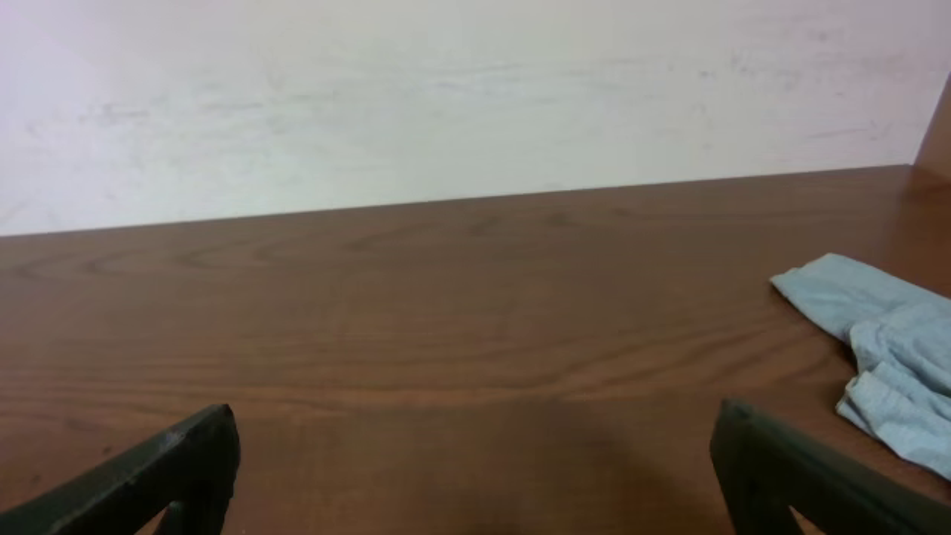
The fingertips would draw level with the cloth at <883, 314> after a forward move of 9.2 in.
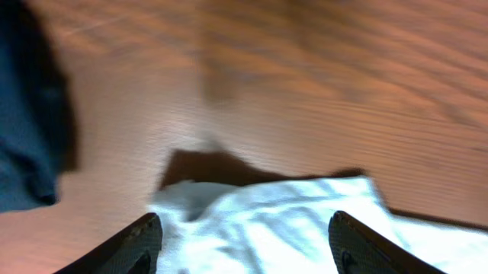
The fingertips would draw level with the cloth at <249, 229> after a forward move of 2.8 in.
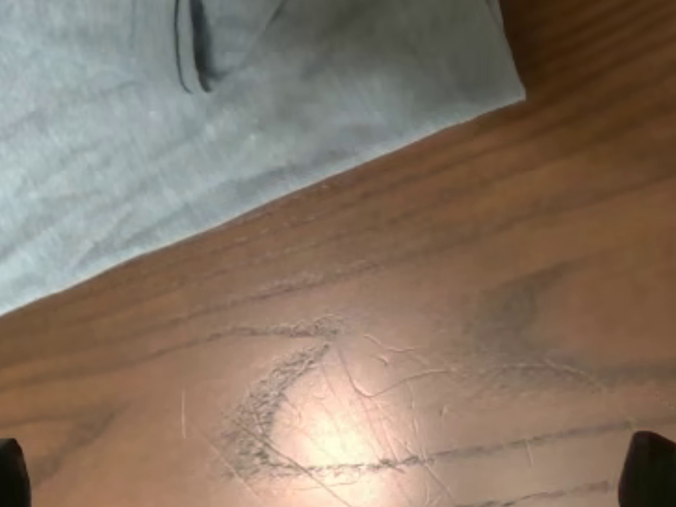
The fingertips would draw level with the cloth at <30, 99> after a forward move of 5.2 in.
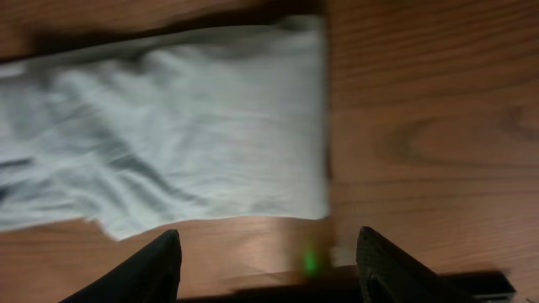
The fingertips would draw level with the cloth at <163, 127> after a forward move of 4.2 in.
